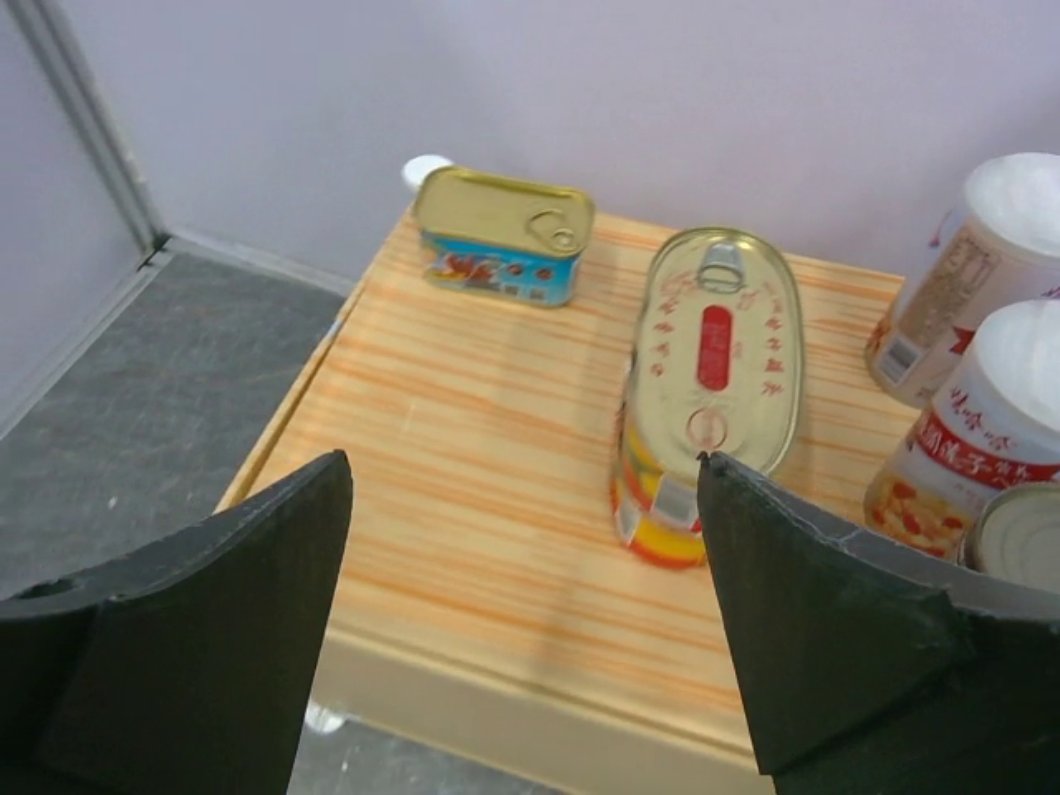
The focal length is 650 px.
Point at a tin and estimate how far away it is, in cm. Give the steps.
Position in the image: (509, 239)
Endpoints: (417, 220), (581, 252)
Span in pixels = sqrt((581 - 417)^2 + (252 - 220)^2) = 167 px
Physical span: about 9.3 cm
Depth = focal length * physical span / span in pixels = 650 * 9.3 / 167 = 36.2 cm
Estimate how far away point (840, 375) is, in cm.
37.3
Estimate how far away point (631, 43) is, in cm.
49.0
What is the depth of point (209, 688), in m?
0.084
